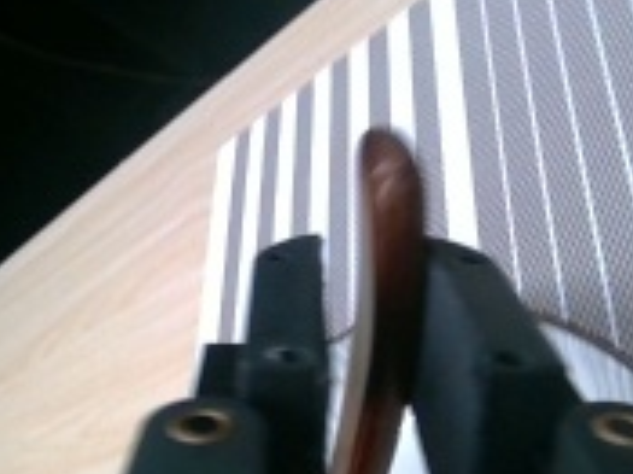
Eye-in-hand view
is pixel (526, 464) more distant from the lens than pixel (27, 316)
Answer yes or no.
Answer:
no
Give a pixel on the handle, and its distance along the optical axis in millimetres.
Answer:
(388, 262), 93 millimetres
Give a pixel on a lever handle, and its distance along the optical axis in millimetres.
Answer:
I'd need a view that shows the lever handle, and this one doesn't.
